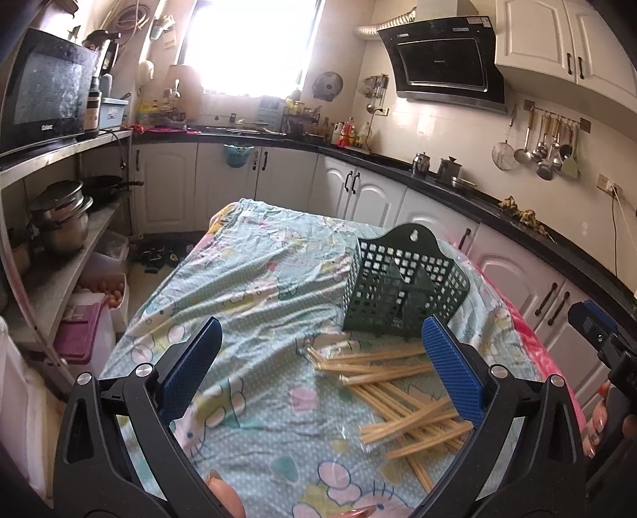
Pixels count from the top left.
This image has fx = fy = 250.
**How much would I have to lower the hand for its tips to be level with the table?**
approximately 0.161 meters

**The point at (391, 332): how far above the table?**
approximately 0.000 meters

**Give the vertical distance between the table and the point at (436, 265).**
approximately 0.100 meters

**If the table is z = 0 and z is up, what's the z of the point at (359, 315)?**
approximately 0.029 meters

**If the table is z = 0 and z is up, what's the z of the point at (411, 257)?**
approximately 0.103 meters

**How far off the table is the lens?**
approximately 0.252 meters

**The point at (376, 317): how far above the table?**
approximately 0.029 meters

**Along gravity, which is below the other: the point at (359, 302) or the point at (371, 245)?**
the point at (359, 302)

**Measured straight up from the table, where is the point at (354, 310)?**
approximately 0.035 meters

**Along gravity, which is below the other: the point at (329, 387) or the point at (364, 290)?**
the point at (329, 387)

